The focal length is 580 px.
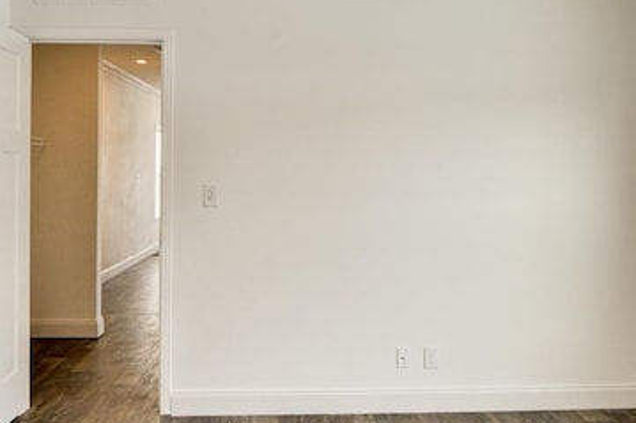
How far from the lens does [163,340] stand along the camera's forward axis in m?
3.27

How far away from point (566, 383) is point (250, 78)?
8.06ft

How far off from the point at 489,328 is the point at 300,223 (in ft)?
3.98

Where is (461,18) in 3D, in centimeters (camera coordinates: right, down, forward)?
(81, -109, 318)

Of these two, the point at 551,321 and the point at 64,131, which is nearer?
the point at 551,321

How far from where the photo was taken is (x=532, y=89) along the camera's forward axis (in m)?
3.21

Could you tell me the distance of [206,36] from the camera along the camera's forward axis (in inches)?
124

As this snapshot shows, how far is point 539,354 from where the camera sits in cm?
333

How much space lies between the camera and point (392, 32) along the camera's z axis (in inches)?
125

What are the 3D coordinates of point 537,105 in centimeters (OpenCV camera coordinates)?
(125, -61, 322)

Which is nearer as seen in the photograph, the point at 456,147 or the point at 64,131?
the point at 456,147

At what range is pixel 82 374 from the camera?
3.93 m

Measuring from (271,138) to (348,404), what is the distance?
151 cm

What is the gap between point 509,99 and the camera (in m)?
3.21

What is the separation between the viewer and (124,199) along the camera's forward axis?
738 centimetres

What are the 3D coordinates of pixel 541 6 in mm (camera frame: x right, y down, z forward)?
(1272, -1170, 3180)

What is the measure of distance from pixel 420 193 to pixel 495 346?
3.12 feet

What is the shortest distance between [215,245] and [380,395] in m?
1.23

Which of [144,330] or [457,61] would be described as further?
[144,330]

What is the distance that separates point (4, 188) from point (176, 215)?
0.84m

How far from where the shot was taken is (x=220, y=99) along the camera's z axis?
10.4 feet
